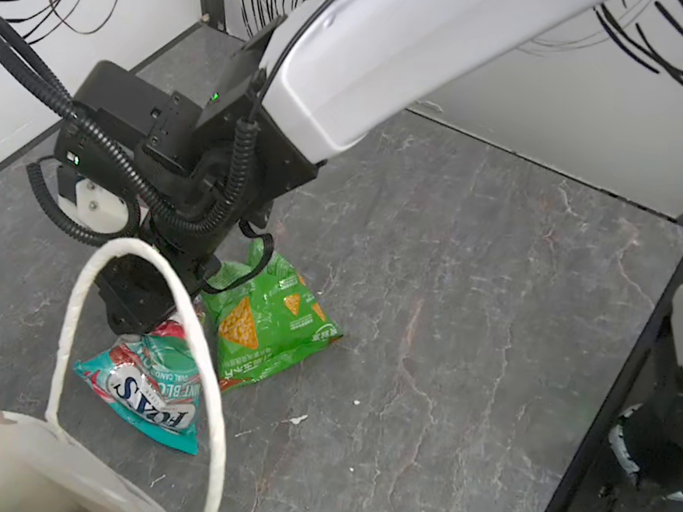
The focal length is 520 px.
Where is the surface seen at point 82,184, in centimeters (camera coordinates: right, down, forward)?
(-18.9, -5.0, 35.2)

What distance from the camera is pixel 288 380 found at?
0.490m

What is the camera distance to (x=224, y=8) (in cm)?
88.6

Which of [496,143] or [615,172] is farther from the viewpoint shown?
[496,143]

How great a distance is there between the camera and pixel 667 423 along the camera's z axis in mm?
388

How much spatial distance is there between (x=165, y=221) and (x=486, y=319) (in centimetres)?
35.2

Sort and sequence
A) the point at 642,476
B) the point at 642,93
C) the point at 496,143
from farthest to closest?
the point at 496,143 > the point at 642,93 > the point at 642,476

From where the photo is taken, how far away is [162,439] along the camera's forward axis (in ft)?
1.375

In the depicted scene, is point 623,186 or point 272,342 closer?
point 272,342

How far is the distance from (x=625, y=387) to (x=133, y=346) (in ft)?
1.407

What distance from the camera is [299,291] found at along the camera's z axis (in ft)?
1.594

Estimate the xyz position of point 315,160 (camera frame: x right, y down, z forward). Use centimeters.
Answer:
(-1.6, -4.5, 27.3)

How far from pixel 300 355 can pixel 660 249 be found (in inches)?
14.92

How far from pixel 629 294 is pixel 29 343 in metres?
0.595

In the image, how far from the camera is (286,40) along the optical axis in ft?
0.863

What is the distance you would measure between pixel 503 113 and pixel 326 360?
40.4 centimetres

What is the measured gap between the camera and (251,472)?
1.426ft

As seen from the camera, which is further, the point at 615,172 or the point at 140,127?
the point at 615,172

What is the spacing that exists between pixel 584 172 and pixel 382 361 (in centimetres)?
37.2

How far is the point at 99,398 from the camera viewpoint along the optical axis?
45.5cm

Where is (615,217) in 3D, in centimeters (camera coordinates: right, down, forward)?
(27.3, -3.4, 64.2)

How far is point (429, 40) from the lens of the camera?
0.232 metres

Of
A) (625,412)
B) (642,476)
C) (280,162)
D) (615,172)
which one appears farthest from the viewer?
(615,172)
